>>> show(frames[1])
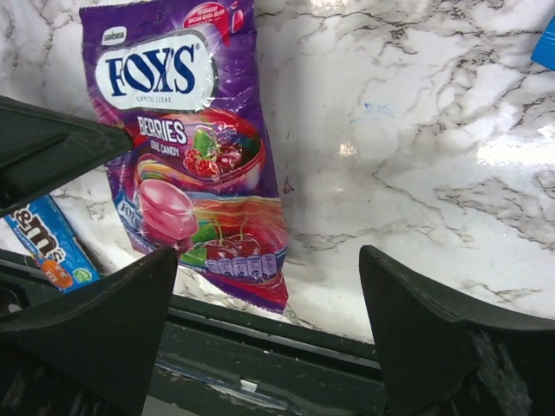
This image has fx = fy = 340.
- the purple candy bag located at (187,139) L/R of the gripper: left
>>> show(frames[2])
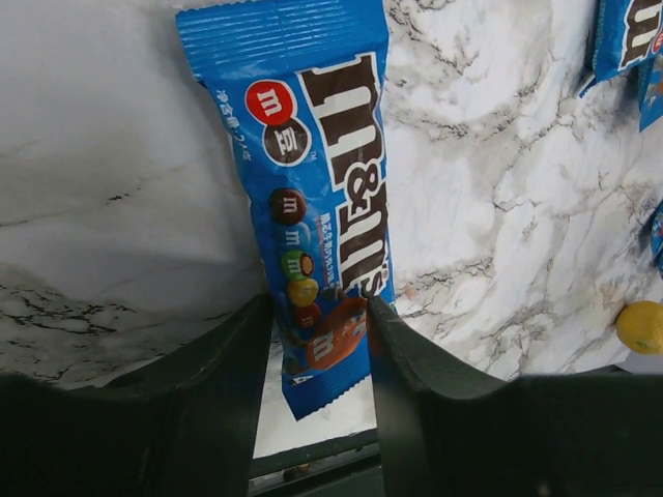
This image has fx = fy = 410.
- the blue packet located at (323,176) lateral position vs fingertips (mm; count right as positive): 3
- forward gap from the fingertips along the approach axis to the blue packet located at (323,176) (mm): 10
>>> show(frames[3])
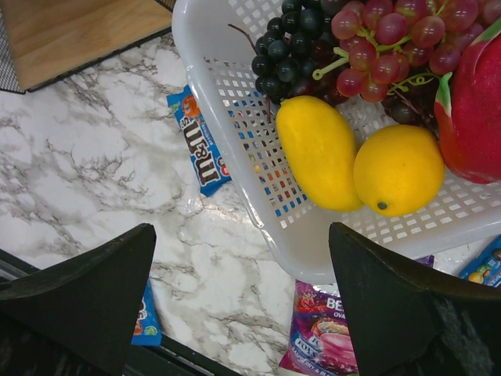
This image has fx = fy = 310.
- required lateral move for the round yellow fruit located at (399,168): right
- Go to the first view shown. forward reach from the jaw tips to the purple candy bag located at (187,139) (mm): 59
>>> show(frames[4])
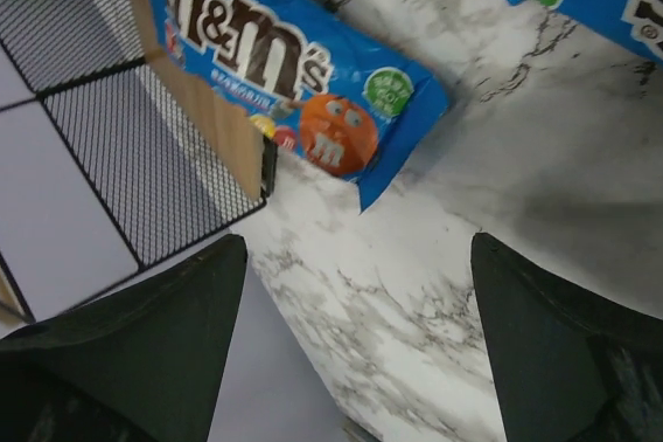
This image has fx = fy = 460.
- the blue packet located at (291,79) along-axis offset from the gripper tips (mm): 51
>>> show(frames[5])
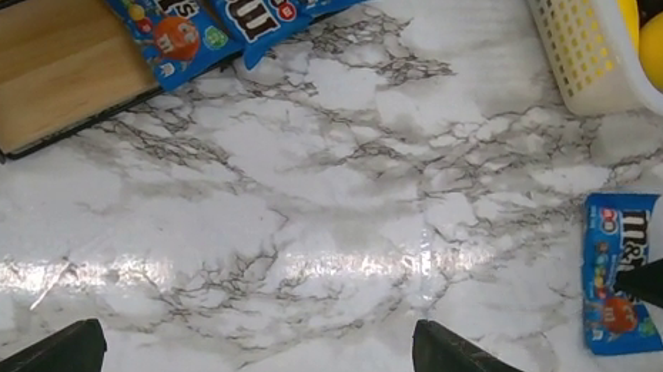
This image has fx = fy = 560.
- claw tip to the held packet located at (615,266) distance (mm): 415
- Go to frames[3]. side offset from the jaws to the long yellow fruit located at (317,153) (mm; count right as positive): 63
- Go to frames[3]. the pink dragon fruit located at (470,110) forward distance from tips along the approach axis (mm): 74
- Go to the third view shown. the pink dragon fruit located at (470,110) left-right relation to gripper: right
